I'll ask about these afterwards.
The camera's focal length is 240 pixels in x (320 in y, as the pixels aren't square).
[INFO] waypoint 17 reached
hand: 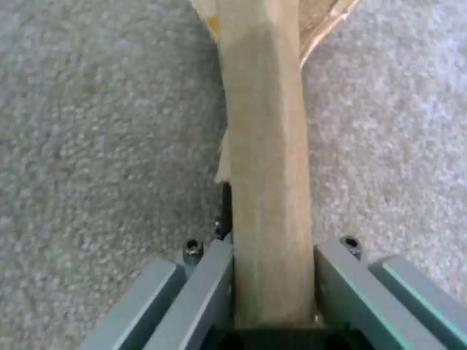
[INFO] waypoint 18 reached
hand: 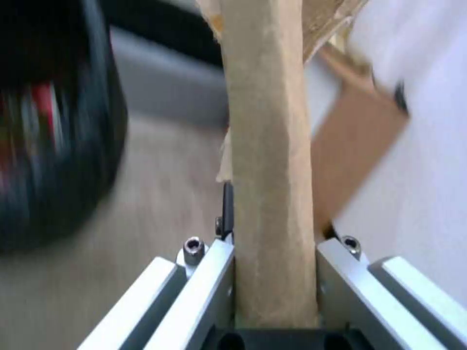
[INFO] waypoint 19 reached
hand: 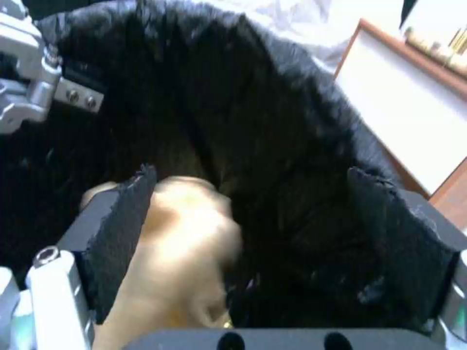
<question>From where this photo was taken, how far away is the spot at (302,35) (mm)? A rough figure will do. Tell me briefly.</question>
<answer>625 mm.</answer>
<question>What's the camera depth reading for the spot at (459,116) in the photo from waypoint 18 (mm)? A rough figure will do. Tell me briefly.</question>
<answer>616 mm or so.</answer>
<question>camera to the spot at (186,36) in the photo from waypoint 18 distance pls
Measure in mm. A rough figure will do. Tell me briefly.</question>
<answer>About 780 mm from the camera.</answer>
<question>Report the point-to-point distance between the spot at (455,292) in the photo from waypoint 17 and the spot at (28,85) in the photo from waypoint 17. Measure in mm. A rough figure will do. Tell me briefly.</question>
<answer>Just about 251 mm.</answer>
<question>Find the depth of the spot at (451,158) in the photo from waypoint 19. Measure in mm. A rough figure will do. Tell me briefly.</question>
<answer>483 mm from the camera.</answer>
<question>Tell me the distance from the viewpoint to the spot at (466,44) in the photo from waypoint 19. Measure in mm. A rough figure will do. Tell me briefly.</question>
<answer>Roughly 576 mm from the viewpoint.</answer>
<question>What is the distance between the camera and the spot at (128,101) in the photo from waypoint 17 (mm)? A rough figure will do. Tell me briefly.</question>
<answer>113 mm.</answer>
